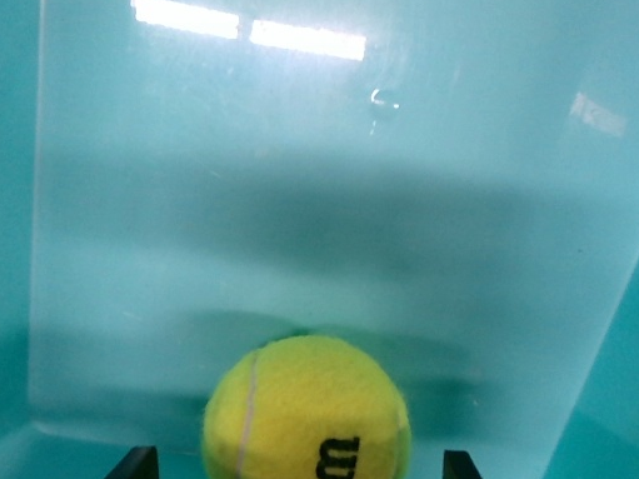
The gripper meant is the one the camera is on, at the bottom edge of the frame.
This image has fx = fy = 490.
How far to the left or right of where the gripper is pointing is the blue bin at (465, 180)? [cm] Answer: 5.7 to the right
From the jaws, how far left or right is the yellow-green tennis ball? [cm] Answer: 0.2 to the right
gripper pushed 1cm where it points... still short of the blue bin? Reply YES or NO. Answer: YES
Gripper vs the blue bin in the camera picture: move up or move down to point straight at it? Answer: up
From this vantage point, how far off is the yellow-green tennis ball? [cm] Digits only. Answer: 14.0
Say whether I should move up or down, in my camera's view, to point at the yellow-green tennis ball. Answer: up
